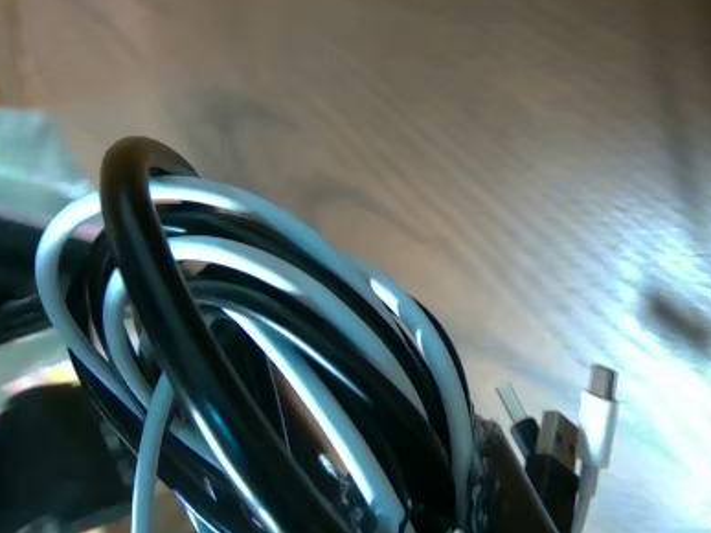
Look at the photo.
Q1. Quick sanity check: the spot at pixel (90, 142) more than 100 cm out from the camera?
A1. No.

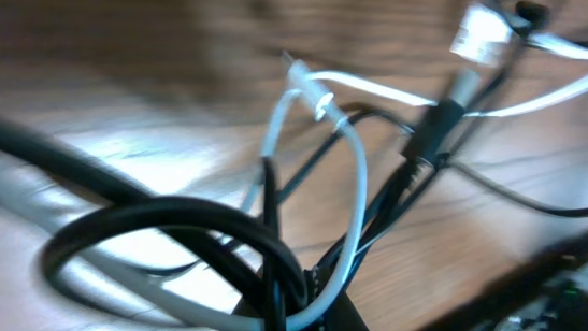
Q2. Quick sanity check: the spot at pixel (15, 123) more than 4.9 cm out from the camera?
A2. Yes.

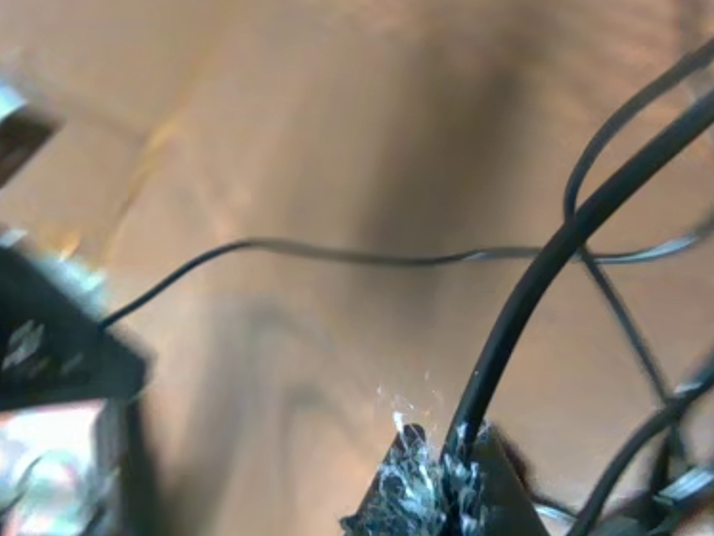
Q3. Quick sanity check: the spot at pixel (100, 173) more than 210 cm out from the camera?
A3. No.

